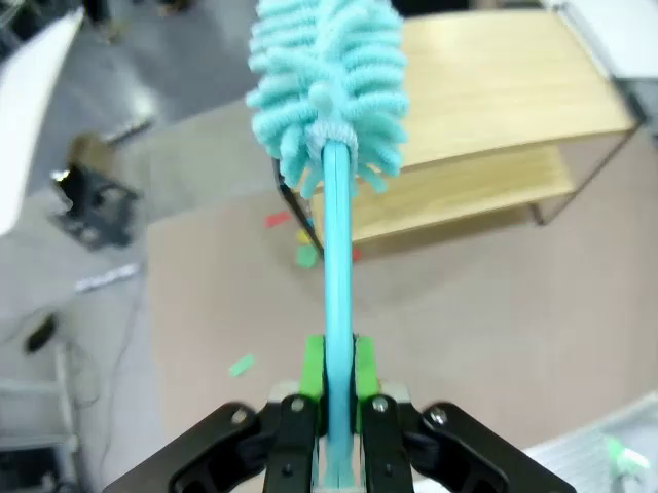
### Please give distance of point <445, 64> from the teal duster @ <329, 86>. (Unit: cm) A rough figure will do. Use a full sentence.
A straight line from point <445, 64> to the teal duster @ <329, 86> would be 31 cm long.

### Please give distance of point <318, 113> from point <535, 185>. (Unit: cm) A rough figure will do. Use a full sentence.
A straight line from point <318, 113> to point <535, 185> would be 48 cm long.

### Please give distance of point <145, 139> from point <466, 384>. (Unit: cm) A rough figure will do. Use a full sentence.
A straight line from point <145, 139> to point <466, 384> would be 218 cm long.

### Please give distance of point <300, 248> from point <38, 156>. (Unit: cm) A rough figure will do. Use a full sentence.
A straight line from point <300, 248> to point <38, 156> would be 283 cm long.

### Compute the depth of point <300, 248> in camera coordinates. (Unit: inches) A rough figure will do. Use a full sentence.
From where the picture was taken, point <300, 248> is about 27 in away.

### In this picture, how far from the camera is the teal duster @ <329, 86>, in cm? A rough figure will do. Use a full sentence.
The teal duster @ <329, 86> appears at a camera distance of 12 cm.

